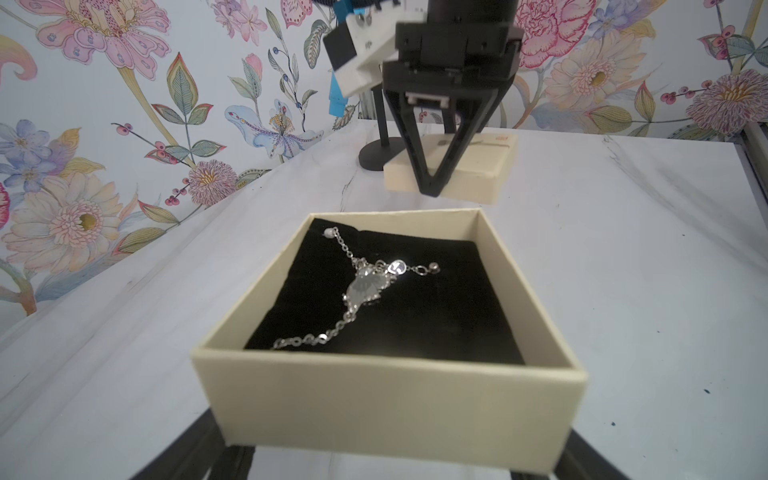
L/R of the box seen at <505, 427> w.r.t. gripper: right
